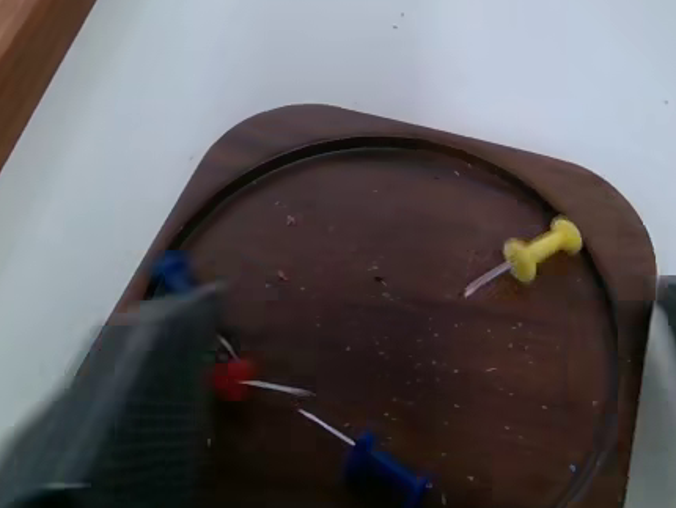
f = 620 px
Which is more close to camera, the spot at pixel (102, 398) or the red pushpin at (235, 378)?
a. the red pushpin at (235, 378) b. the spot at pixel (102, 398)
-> b
